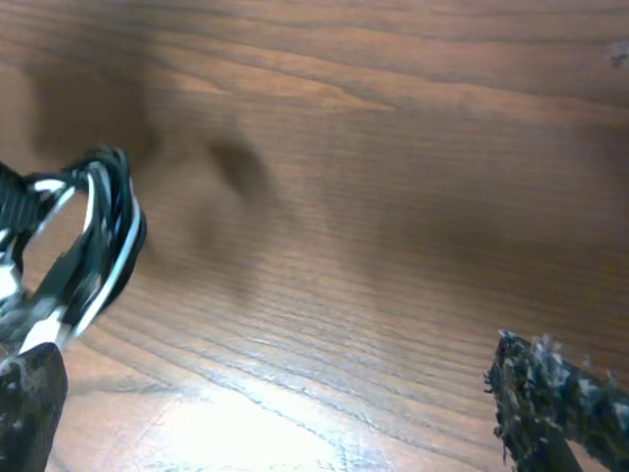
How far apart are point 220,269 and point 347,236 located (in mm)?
74

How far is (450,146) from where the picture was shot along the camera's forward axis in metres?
0.232

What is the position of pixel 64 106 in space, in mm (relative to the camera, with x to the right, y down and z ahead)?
(-181, -94, 289)

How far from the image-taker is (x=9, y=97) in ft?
0.990

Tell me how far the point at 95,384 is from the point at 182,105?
0.182 meters

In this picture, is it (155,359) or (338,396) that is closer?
(338,396)

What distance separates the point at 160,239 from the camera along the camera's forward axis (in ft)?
0.825

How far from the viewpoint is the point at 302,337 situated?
0.734 feet

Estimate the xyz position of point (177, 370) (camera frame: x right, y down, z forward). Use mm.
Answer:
(-77, 75, 232)

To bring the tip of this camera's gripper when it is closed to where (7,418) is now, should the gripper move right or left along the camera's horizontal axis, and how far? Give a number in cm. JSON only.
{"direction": "left", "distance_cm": 4.3}

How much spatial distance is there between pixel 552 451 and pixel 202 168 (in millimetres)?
222

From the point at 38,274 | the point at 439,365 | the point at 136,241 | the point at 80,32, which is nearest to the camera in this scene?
the point at 136,241

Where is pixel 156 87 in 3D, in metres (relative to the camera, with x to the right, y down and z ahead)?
(-0.107, -0.101, 0.276)

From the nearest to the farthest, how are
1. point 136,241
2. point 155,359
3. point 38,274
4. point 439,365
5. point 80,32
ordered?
point 136,241, point 439,365, point 155,359, point 38,274, point 80,32

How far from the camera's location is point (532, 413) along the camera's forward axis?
0.085 metres

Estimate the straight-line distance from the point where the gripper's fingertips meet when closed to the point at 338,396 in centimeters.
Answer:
13.0

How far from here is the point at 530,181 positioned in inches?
8.69

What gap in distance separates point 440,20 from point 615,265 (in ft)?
0.513

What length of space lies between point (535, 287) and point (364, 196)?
0.302 feet

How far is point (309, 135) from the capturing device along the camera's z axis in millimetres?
248

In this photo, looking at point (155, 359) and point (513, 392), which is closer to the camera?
point (513, 392)

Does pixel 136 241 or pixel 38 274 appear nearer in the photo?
pixel 136 241

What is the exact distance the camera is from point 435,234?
0.223 metres

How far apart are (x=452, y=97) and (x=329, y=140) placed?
6.9 cm

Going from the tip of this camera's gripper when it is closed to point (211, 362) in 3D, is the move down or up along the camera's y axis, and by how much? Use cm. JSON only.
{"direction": "down", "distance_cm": 3.5}

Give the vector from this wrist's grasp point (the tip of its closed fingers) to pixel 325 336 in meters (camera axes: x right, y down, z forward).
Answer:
(0.015, 0.017, 0.128)

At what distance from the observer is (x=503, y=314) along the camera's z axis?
0.210 m
